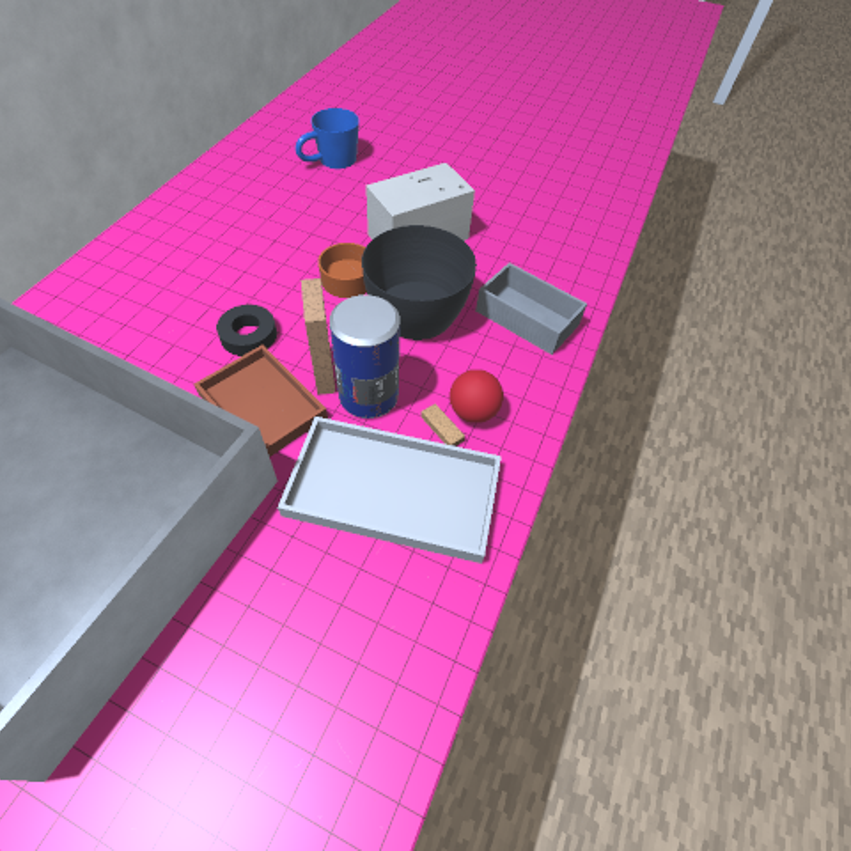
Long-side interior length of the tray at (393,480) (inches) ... 7
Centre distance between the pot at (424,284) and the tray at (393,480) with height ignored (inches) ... 10
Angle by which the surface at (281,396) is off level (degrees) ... 0
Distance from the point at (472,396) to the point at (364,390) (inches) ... 4
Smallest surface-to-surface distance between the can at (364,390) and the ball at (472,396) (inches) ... 2
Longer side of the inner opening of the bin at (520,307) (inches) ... 4
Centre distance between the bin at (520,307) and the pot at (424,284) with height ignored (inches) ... 5
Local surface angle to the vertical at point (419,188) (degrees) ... 89
